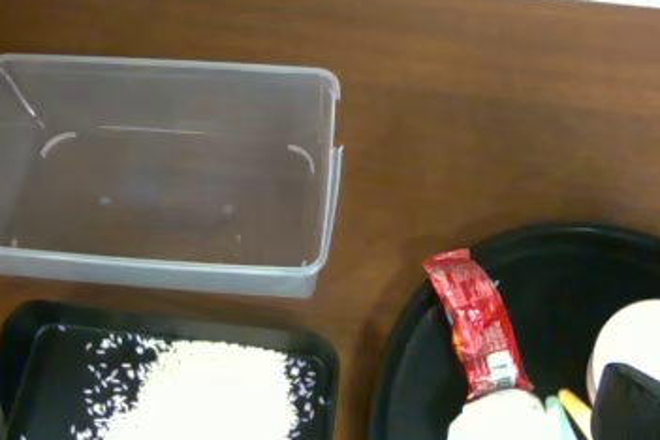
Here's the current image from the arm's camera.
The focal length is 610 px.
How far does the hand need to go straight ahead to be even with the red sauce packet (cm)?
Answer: Around 31.0 centimetres to go.
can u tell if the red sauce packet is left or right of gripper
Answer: Right for the red sauce packet.
